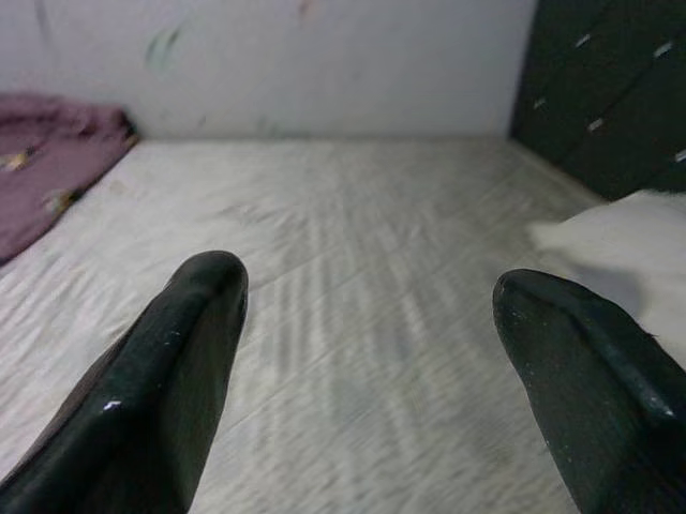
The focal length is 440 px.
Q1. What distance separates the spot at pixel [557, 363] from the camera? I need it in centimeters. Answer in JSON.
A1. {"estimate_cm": 7.8}

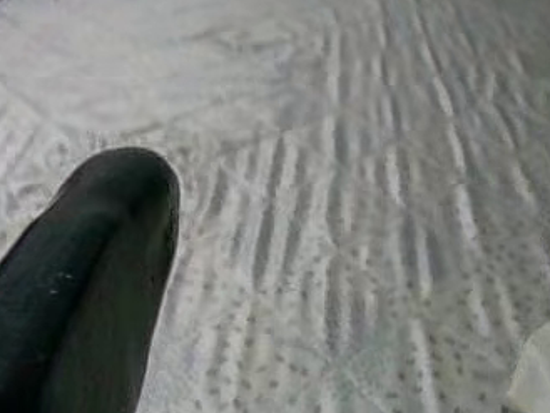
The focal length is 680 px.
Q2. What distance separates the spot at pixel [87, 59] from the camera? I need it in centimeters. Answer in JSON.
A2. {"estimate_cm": 94.8}

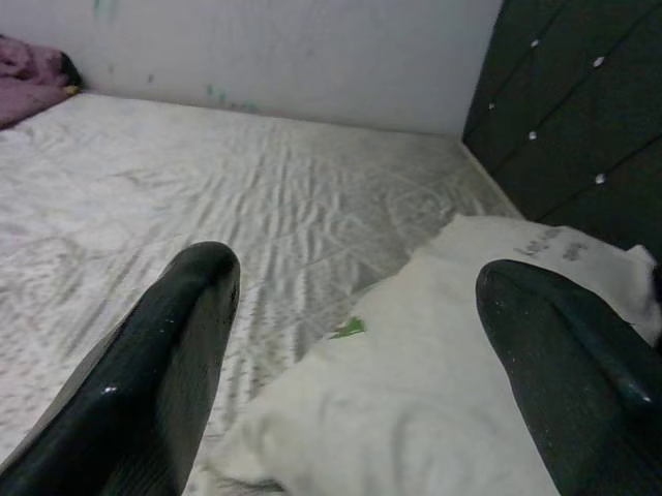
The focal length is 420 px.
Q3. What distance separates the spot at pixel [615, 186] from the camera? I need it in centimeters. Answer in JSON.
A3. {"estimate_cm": 72.2}

